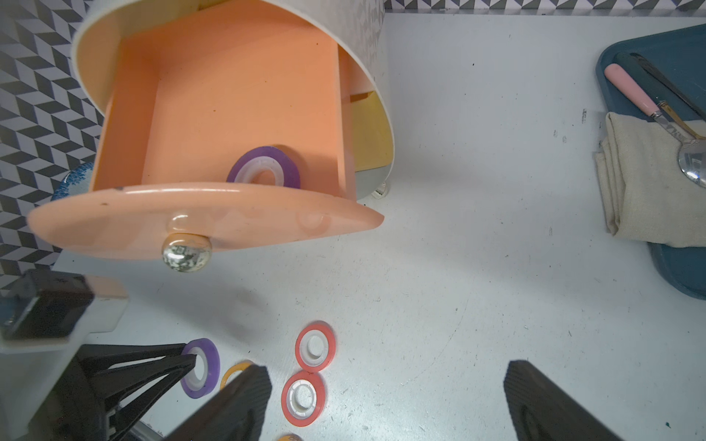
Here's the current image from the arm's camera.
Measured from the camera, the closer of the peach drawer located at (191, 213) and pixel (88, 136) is the peach drawer located at (191, 213).
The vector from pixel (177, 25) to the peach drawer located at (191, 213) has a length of 18.1 cm.
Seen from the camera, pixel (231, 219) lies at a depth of 11.8 cm.
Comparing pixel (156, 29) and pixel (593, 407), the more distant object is pixel (593, 407).
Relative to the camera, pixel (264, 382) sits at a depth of 9.2 cm.
